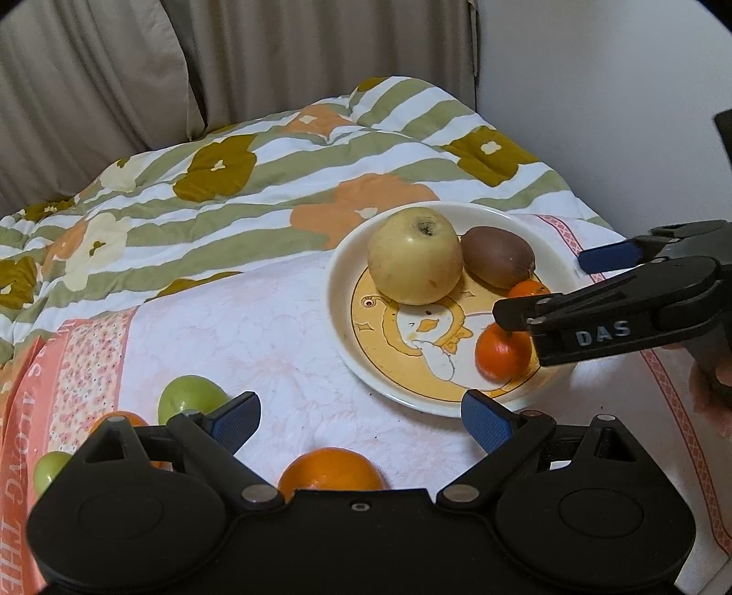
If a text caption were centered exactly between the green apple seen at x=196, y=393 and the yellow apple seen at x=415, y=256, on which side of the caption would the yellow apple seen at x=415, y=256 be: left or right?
right
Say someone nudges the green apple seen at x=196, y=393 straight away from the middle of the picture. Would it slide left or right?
left
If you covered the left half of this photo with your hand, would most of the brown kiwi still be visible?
yes
